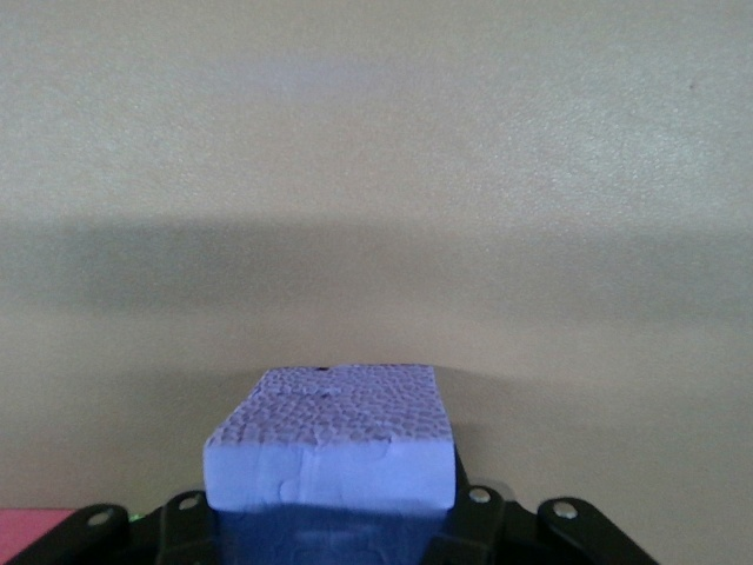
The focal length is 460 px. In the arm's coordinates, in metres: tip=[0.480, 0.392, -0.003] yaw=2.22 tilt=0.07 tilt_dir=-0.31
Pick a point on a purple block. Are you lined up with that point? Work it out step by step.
Purple block: at (346, 436)
Spot straight below the gripper: (349, 448)
Gap right in the picture ≈ 0.007 m
Gap up in the picture ≈ 0.034 m
Picture right, in the arm's axes = (cos(yaw), sin(yaw)) = (cos(2.22), sin(2.22)) = (-0.605, 0.797)
Picture up, in the arm's axes = (-sin(yaw), cos(yaw)) = (-0.797, -0.605)
Move = gap right · picture right + gap up · picture up = 0.007 · (-0.605, 0.797) + 0.034 · (-0.797, -0.605) = (-0.031, -0.015) m
New position = tip + move = (0.480, 0.392) + (-0.031, -0.015) = (0.449, 0.377) m
Length of the move = √((-0.031)² + (-0.015)²) = 0.034 m
Lined up (within 0.02 m)? 0.034 ≥ 0.02, so no
